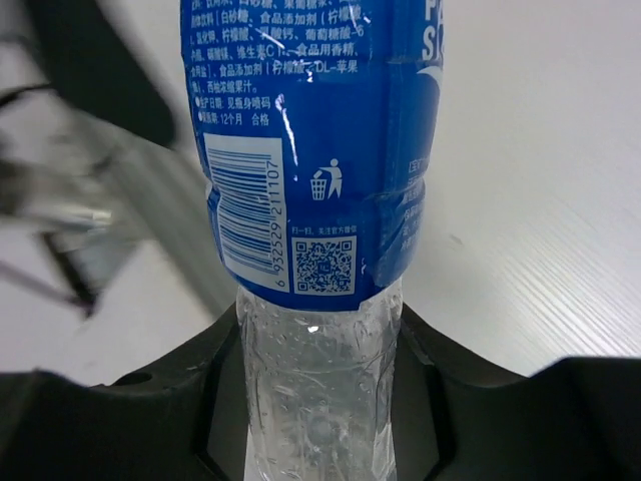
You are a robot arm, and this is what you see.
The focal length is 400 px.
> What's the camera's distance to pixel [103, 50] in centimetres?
14.4 cm
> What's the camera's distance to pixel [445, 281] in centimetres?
28.9 cm
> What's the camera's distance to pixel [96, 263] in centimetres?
42.7 cm
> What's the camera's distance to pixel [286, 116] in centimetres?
7.8 cm
